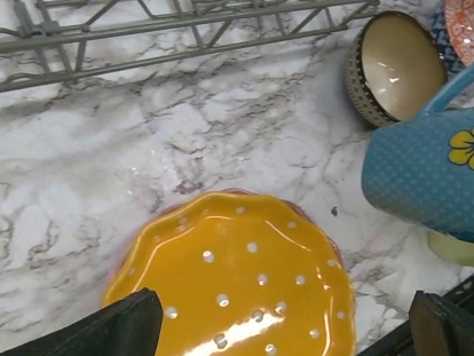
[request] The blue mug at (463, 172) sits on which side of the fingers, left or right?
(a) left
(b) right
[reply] b
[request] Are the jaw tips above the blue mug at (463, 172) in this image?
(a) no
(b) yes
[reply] a
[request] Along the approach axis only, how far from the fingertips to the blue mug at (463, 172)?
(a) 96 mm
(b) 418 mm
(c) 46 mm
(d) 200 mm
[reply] a
